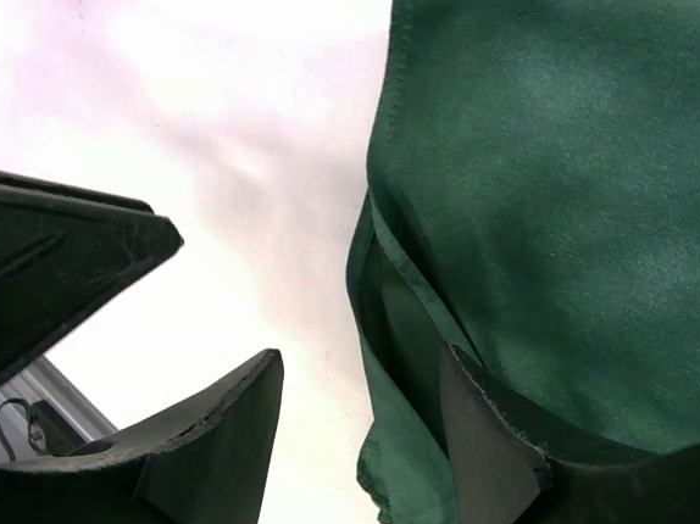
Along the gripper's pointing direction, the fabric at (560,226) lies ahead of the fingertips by 35 mm.
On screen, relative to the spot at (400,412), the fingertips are higher.
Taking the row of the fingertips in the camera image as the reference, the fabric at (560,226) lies above it.
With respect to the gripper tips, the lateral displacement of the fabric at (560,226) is 64 mm to the right.
